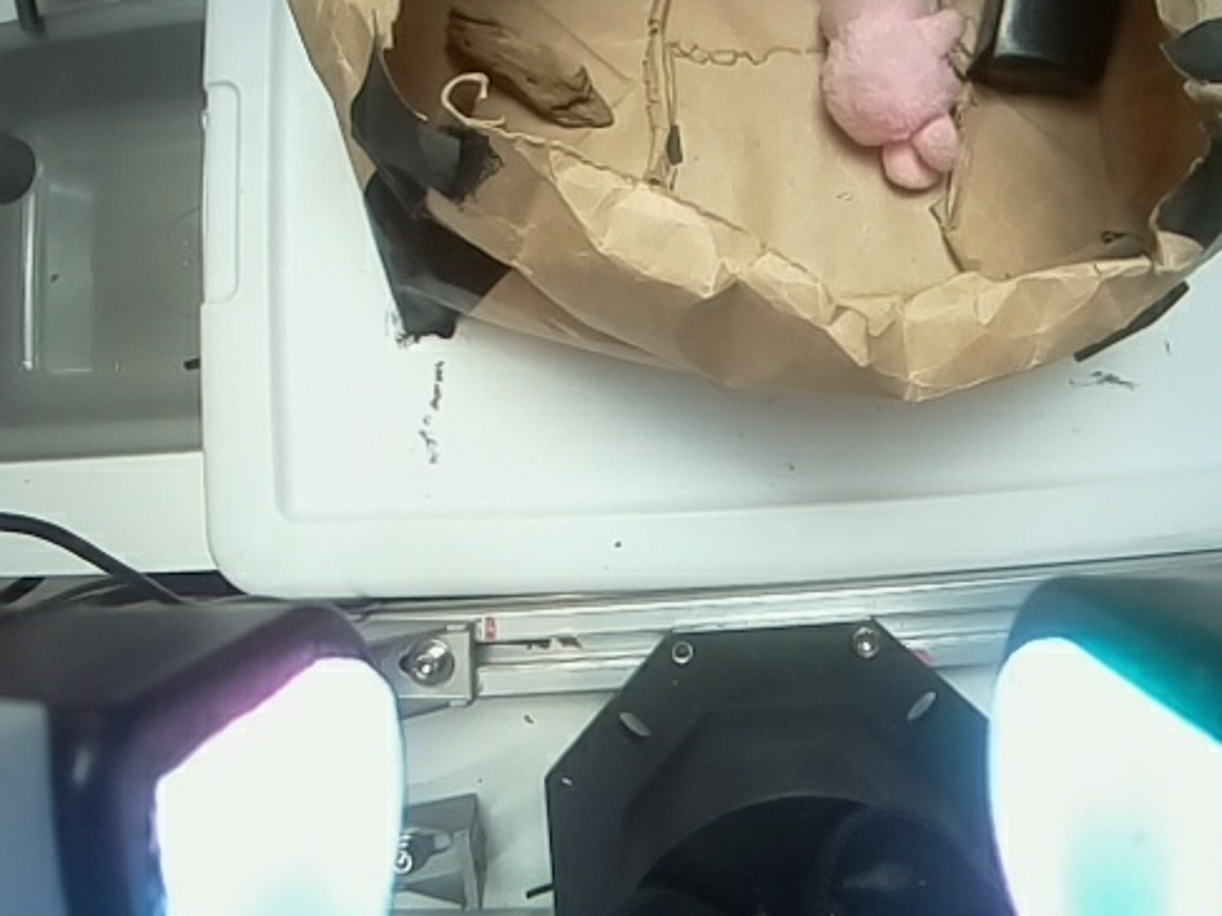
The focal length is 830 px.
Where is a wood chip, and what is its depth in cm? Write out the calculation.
Pixel: (535, 66)
Edges: (451, 17), (611, 124)
Apparent size = sqrt((611 - 451)^2 + (124 - 17)^2) = 192 px
Actual size ≈ 6.6 cm
Distance from the camera = focal length * actual size / apparent size = 830 * 6.6 / 192 = 28.5 cm
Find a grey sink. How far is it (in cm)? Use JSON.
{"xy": [33, 254], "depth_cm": 35.8}
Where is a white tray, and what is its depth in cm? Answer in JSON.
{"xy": [786, 480], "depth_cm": 28.8}
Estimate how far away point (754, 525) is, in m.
0.287
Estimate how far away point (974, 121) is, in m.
0.293
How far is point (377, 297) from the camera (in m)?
0.299
